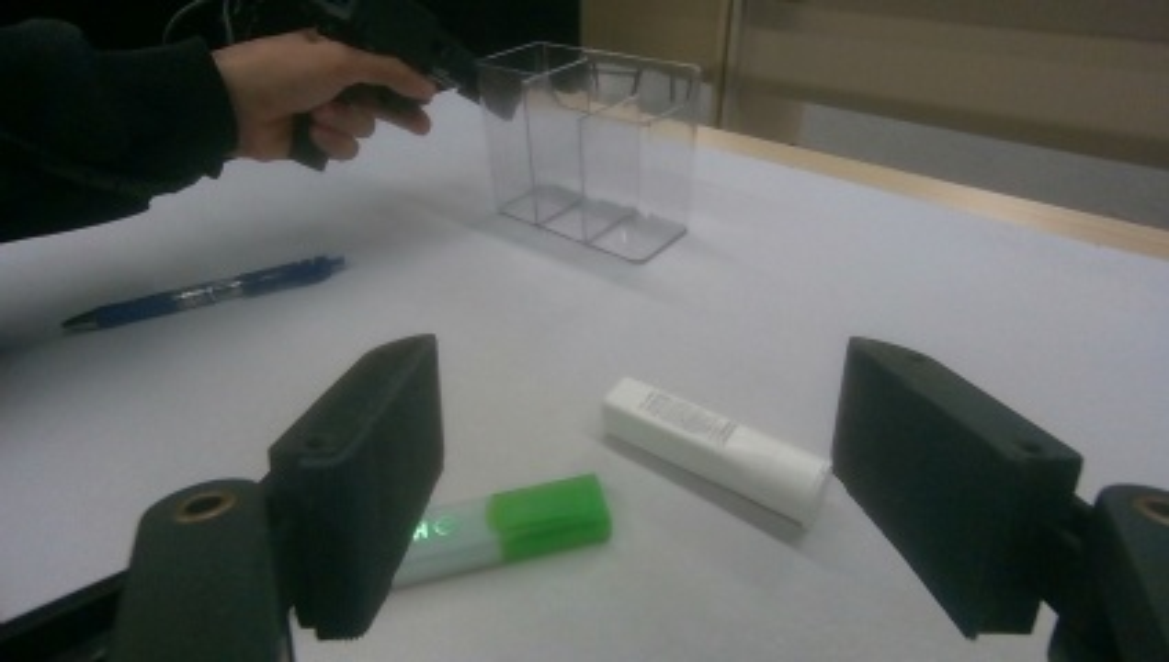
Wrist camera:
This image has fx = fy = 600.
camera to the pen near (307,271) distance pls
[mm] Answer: about 356 millimetres
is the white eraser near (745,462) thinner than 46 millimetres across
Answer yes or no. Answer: yes
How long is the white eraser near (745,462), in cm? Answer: about 8.9 centimetres
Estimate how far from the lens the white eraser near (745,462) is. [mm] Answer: about 214 millimetres
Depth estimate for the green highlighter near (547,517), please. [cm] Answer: about 20.7 centimetres
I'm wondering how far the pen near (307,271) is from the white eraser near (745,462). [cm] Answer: about 27.6 centimetres
